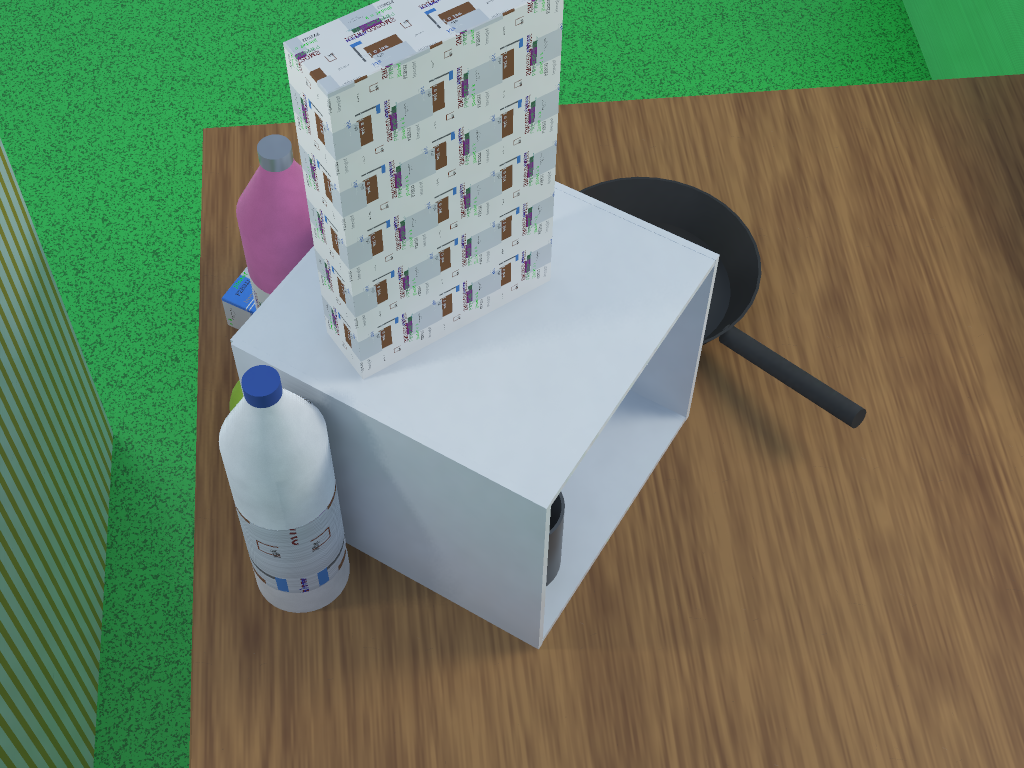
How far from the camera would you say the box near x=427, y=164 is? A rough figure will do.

roughly 108cm

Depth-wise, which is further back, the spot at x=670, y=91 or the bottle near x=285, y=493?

the spot at x=670, y=91

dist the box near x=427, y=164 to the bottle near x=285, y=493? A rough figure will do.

roughly 31cm

